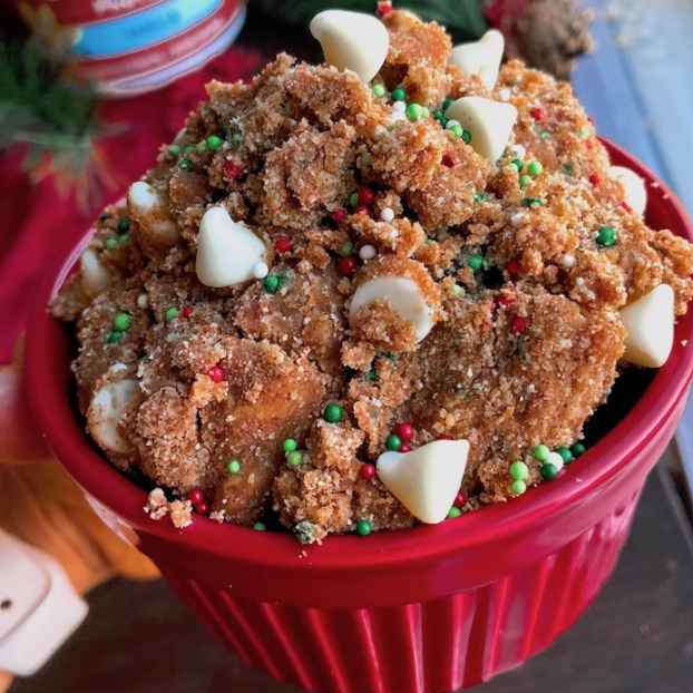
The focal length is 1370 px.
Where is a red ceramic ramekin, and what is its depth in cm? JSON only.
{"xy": [400, 573], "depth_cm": 19.6}
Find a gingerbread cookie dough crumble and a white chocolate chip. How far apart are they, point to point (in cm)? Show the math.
Gingerbread cookie dough crumble: pixel (370, 291), depth ~ 20.2 cm
White chocolate chip: pixel (426, 477), depth ~ 19.2 cm
Gap across the image ~ 2.7 cm
Depth gap = 20.2 - 19.2 = 1.0 cm
Distance = sqrt(gap across the image**2 + depth gap**2) = sqrt(2.7**2 + 1.0**2) = 2.9 cm
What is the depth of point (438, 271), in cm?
20.6
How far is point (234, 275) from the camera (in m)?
0.21
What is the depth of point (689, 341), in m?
0.21
